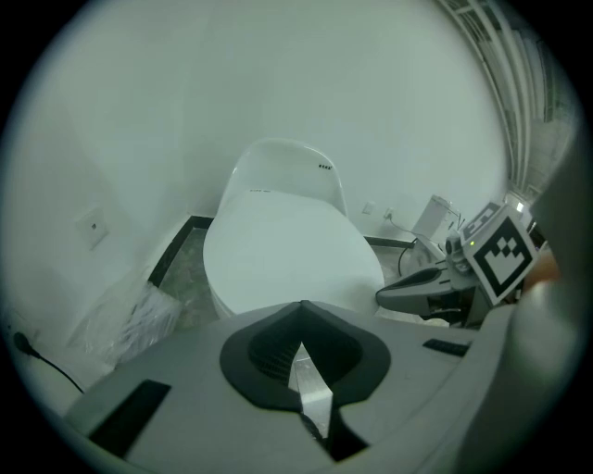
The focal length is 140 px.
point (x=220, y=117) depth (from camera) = 47.8 centimeters
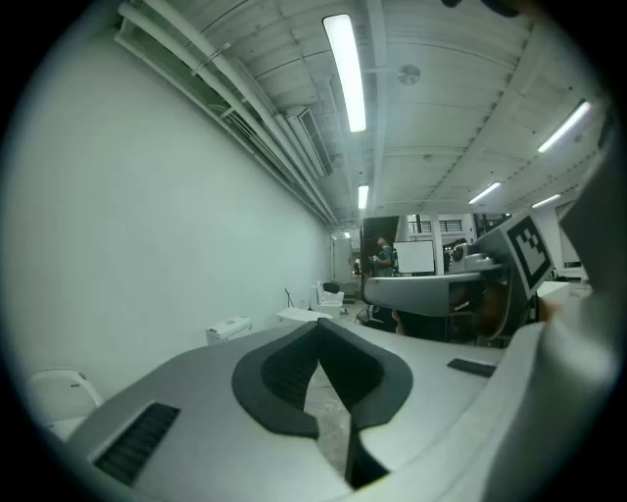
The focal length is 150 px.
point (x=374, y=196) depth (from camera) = 272.3 centimeters
